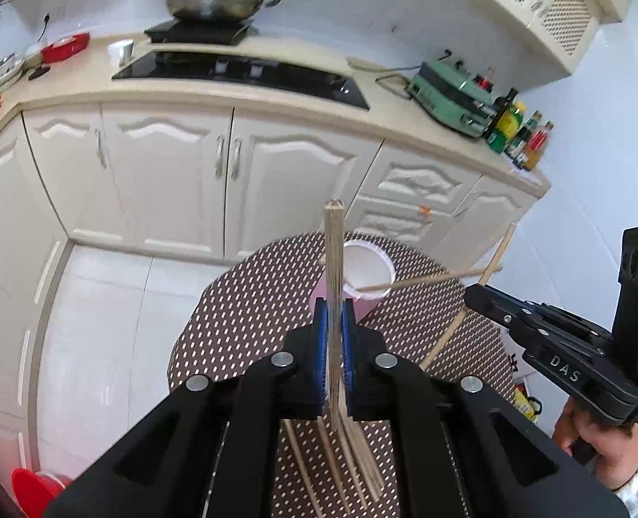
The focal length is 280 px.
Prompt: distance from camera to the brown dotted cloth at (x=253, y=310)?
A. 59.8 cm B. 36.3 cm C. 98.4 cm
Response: B

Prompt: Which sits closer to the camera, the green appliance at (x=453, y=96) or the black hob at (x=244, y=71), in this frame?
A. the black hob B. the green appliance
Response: A

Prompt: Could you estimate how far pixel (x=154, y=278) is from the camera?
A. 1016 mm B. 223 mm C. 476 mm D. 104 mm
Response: A

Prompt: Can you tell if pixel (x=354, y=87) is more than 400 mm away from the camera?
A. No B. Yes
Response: B

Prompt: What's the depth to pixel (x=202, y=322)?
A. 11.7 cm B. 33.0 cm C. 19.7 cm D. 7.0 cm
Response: B

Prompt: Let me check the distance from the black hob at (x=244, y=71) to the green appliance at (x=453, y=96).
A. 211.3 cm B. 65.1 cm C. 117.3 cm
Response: B

